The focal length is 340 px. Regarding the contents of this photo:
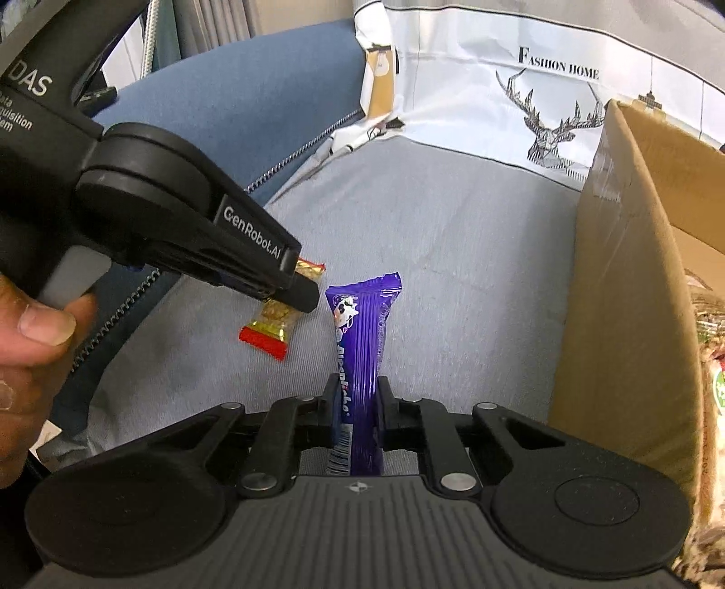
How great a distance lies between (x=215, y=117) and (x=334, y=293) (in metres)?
0.204

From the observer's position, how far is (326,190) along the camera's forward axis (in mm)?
350

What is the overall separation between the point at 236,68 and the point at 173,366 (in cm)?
27.8

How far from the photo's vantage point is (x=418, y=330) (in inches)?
8.89

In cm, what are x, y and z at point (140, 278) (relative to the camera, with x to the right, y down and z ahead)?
(-16.8, -2.0, 22.0)

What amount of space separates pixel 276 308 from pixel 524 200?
0.895 ft

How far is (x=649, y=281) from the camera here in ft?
0.301

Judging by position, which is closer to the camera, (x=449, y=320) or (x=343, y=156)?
(x=449, y=320)

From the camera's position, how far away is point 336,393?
0.383ft

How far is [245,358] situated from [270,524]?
7.31 inches

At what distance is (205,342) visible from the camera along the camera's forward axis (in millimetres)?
229

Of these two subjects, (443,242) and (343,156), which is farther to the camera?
(343,156)

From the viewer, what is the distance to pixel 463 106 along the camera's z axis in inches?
17.15

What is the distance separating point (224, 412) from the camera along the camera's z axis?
8.5 centimetres

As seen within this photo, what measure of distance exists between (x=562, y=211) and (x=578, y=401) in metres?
0.242

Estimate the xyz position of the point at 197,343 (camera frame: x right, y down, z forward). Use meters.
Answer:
(-0.120, 0.029, 0.229)

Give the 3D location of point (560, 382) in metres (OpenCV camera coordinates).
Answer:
(0.125, 0.049, 0.180)

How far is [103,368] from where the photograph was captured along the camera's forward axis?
19.9 centimetres

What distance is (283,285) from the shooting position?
0.135 metres

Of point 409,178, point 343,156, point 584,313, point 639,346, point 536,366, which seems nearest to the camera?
point 639,346

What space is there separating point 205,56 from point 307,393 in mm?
350

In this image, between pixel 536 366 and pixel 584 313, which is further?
pixel 536 366

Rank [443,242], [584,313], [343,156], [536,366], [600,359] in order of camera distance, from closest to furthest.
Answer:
1. [600,359]
2. [584,313]
3. [536,366]
4. [443,242]
5. [343,156]
